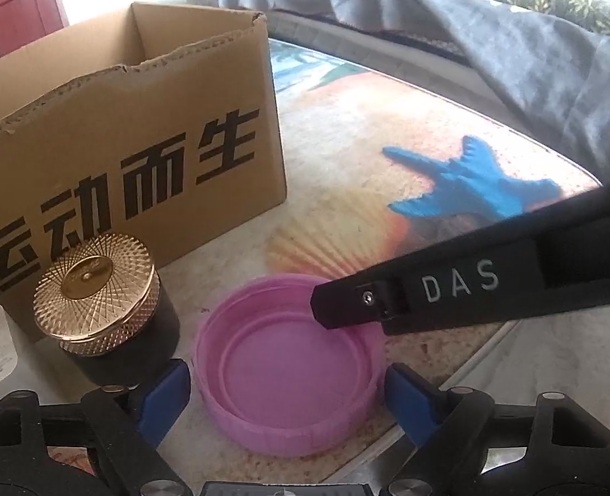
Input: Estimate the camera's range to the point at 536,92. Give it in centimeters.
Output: about 31.2 cm
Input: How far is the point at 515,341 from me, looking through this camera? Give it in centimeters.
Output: about 16.5 cm
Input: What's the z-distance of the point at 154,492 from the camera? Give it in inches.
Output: about 2.2 in
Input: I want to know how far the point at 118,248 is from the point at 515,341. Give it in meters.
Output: about 0.174 m
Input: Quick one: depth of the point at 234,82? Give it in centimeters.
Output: about 17.5 cm
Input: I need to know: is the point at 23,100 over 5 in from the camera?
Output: yep
